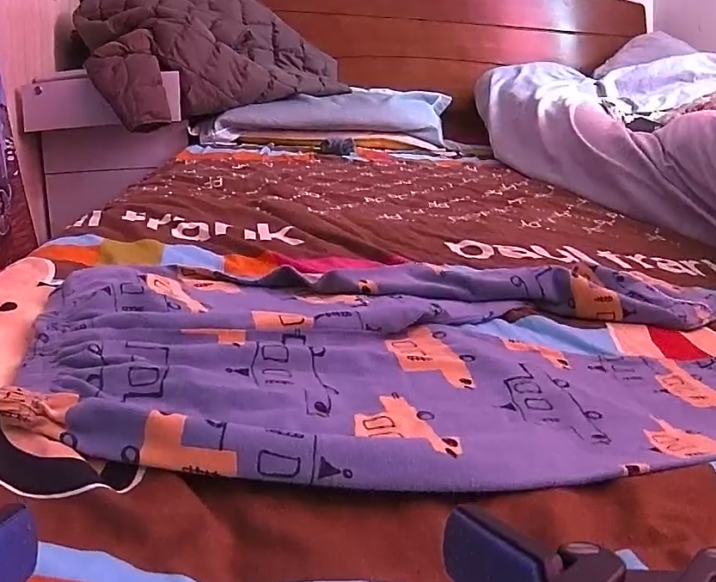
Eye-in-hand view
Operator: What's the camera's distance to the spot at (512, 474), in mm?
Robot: ~259 millimeters
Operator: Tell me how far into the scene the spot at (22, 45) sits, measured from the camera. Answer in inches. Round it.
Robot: ~56 inches
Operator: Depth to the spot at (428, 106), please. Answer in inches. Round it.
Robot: ~69 inches
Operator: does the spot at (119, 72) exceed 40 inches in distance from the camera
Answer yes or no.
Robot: yes
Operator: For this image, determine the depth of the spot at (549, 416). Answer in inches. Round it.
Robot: ~13 inches
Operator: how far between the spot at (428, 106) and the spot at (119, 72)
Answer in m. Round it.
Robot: ~0.84 meters
